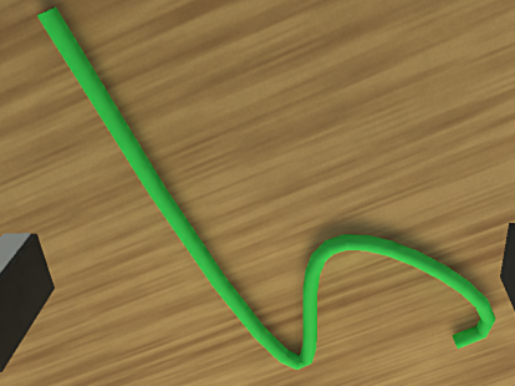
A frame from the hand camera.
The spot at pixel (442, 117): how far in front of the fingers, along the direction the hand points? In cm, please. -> 4.3 cm
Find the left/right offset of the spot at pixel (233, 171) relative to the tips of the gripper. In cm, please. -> 1.5 cm to the left
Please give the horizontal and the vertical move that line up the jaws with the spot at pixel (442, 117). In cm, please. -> 3.9 cm to the right / 1.0 cm up
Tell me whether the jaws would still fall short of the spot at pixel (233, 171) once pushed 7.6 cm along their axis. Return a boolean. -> false
